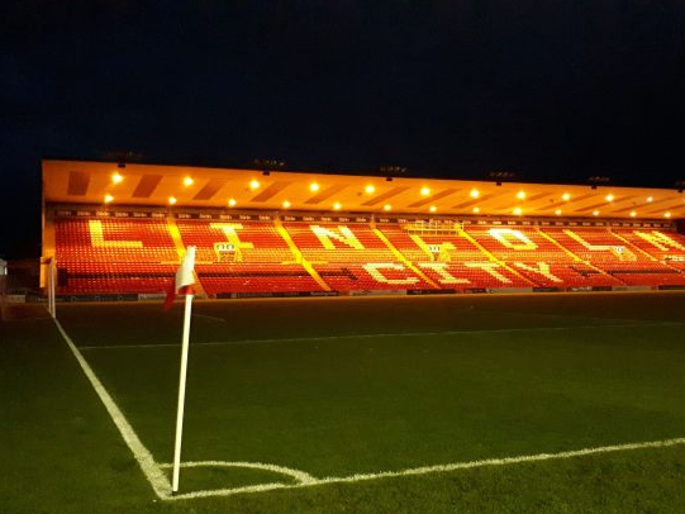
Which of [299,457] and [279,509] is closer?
[279,509]

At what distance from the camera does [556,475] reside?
428cm

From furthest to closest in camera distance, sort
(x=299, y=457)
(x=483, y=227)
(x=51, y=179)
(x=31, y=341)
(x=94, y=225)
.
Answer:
(x=483, y=227) > (x=94, y=225) > (x=51, y=179) > (x=31, y=341) > (x=299, y=457)

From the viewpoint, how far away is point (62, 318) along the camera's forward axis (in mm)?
23522

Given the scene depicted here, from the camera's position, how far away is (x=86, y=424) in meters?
6.27

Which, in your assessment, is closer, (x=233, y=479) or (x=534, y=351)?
(x=233, y=479)

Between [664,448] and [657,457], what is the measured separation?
0.95 ft

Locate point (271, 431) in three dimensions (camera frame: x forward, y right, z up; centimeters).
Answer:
(582, -60, -149)

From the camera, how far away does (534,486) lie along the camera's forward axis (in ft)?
13.3

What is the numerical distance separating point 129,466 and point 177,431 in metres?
0.84

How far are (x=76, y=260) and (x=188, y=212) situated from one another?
853 cm

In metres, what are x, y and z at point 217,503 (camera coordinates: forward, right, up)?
(3.93, -0.72, -1.41)

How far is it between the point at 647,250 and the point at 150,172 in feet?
125

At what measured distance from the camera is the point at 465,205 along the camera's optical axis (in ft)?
153

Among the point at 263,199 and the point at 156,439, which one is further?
the point at 263,199

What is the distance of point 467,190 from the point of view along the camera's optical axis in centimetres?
4022

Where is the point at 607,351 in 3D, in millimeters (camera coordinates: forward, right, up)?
(11352, 4561, -1626)

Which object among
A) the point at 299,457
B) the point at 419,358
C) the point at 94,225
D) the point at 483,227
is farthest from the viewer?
the point at 483,227

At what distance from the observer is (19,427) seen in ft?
20.4

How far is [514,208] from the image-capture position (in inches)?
1925

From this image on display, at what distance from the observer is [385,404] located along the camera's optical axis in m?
6.89

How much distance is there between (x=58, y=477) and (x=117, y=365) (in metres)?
6.31

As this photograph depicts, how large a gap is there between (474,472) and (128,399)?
14.9 feet
